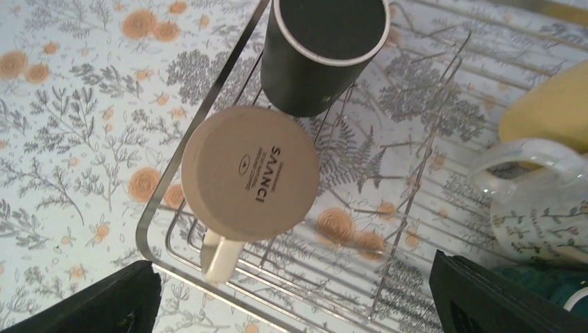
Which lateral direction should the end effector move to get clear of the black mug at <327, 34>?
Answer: left
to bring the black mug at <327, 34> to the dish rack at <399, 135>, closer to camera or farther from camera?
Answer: farther
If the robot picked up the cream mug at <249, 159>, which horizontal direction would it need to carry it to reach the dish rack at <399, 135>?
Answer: right
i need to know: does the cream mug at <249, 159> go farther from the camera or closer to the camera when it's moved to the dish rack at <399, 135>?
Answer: farther
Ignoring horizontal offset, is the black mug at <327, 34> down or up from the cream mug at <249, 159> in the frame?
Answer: up
